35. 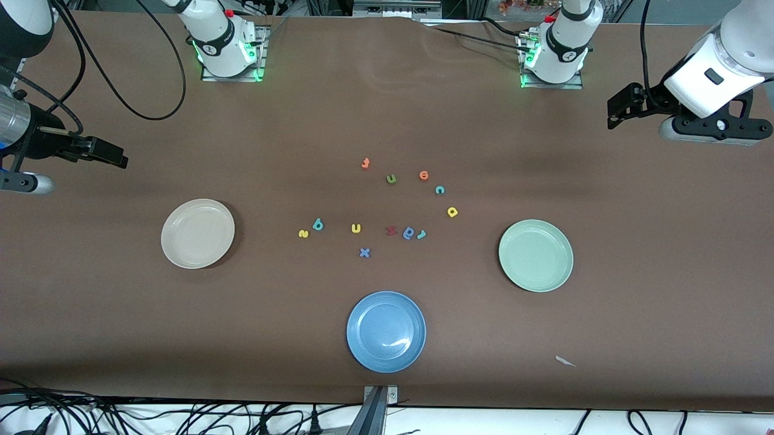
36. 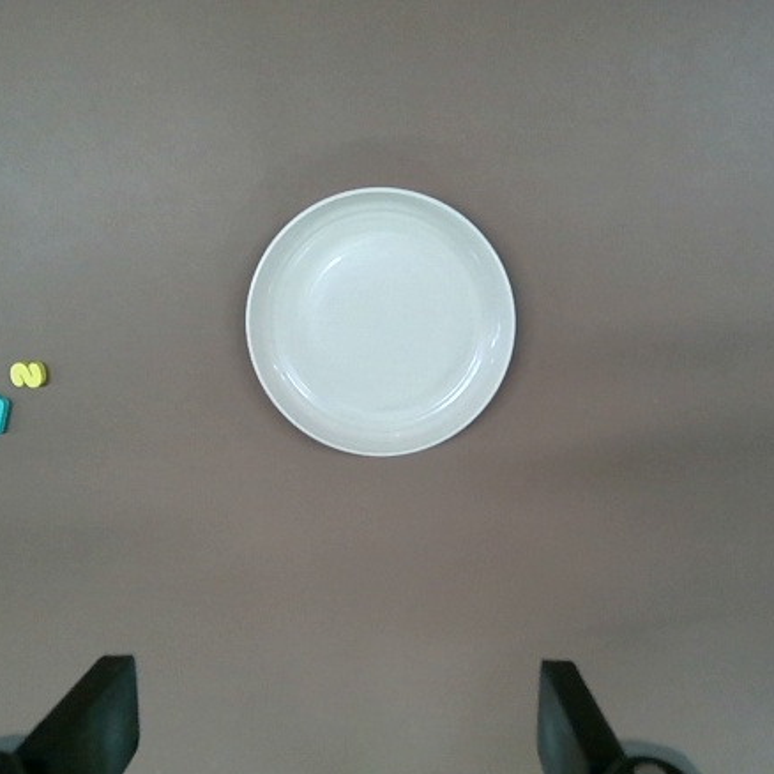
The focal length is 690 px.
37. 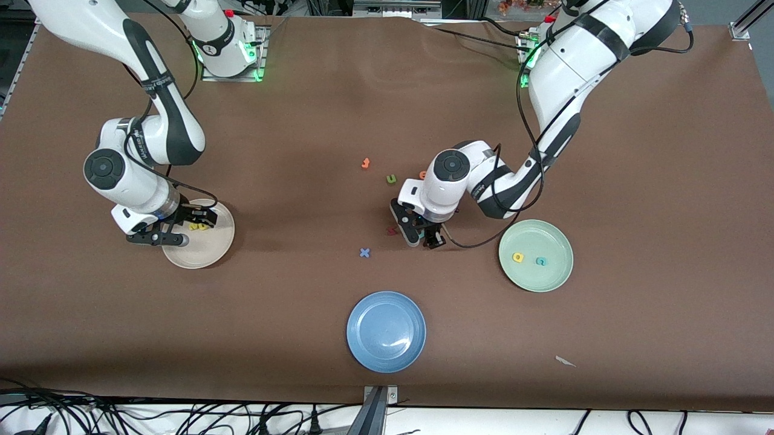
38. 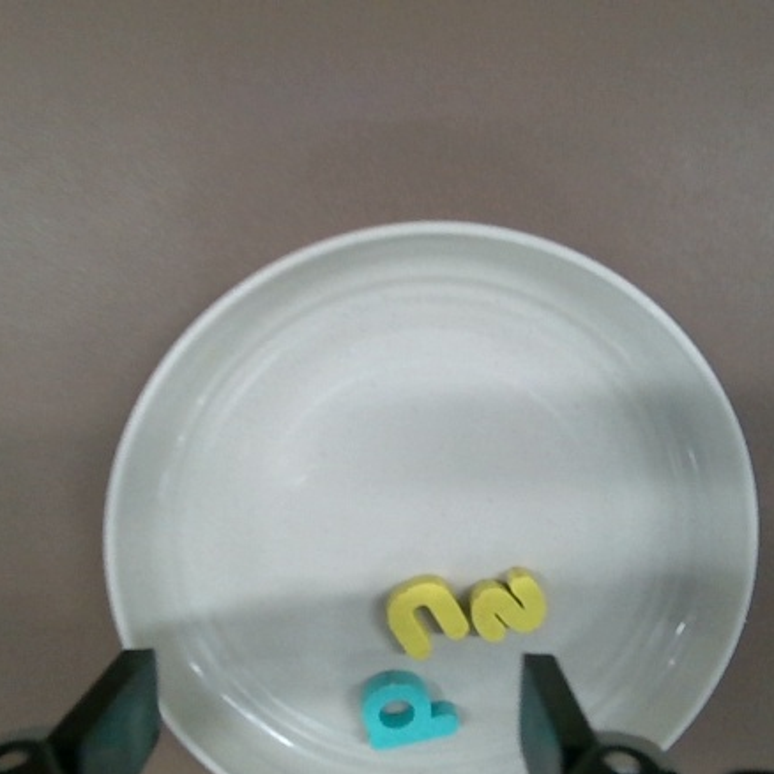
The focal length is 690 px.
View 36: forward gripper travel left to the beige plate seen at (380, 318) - 14.7 inches.
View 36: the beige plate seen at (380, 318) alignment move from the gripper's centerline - Right by 0.3 inches, then up by 3.9 inches.
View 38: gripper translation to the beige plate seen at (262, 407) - Left by 1.1 inches, then up by 2.3 inches, then forward by 2.4 inches.
